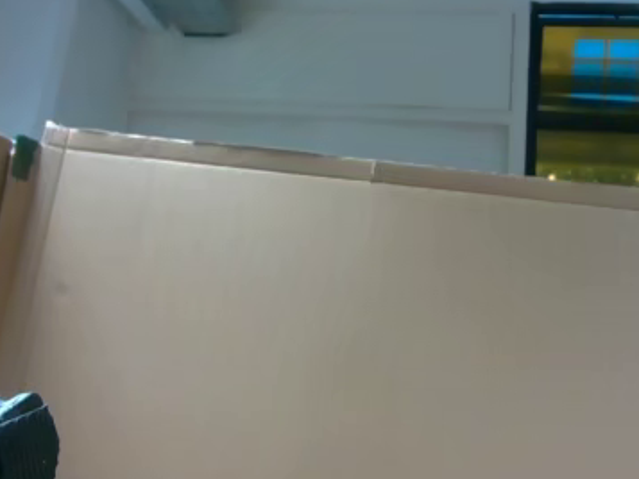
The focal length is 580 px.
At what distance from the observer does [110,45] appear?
2.44 meters

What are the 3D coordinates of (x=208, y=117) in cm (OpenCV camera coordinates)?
(-43.7, -48.9, 232.9)

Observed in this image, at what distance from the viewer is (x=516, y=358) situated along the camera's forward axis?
0.73 meters

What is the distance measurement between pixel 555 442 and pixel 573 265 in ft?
0.74

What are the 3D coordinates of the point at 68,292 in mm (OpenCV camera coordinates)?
(-353, 74, 849)

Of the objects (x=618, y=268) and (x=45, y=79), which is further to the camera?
(x=45, y=79)

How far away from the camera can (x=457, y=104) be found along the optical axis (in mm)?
2084

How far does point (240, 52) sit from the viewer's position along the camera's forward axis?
231.9 cm

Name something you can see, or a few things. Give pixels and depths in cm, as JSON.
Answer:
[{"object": "cardboard wall", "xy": [319, 342], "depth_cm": 78.4}]

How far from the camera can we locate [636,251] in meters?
0.72

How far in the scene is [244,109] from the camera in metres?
2.29

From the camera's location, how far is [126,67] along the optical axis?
2528 mm

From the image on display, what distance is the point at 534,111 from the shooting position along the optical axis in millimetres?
2069

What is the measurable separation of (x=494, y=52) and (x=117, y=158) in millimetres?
1637

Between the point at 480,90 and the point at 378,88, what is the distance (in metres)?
0.38

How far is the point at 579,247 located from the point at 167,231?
559mm

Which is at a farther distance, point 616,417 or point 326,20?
point 326,20

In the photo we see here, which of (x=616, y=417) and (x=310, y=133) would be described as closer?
(x=616, y=417)
